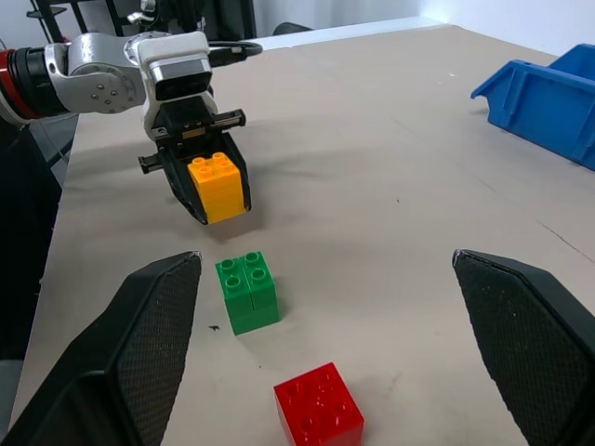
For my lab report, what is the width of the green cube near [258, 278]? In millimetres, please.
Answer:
roughly 14 mm
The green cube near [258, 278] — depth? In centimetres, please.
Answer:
roughly 21.7 cm
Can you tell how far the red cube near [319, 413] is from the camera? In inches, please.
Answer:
roughly 6.4 in
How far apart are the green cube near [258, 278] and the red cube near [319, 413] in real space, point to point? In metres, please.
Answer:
roughly 0.082 m
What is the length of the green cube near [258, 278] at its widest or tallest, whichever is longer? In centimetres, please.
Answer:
roughly 3.6 cm
